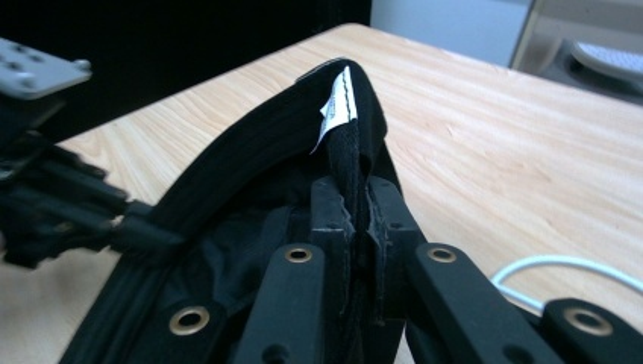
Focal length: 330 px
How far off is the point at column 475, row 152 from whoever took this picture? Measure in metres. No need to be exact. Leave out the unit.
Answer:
0.33
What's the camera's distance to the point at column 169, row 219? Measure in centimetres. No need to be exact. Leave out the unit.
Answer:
21
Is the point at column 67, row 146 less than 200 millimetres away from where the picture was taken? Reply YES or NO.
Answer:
NO.
